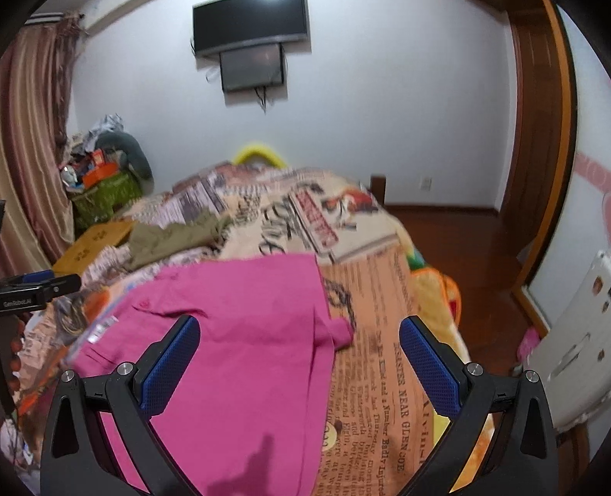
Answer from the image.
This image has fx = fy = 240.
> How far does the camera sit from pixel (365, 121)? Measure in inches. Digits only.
55.5
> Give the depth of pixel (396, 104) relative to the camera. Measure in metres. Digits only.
1.328
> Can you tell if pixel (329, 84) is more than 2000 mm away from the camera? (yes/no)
no
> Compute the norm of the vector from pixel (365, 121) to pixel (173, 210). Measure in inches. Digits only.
51.7
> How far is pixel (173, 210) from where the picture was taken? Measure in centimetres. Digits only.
72.5
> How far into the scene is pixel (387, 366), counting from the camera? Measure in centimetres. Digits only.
26.4
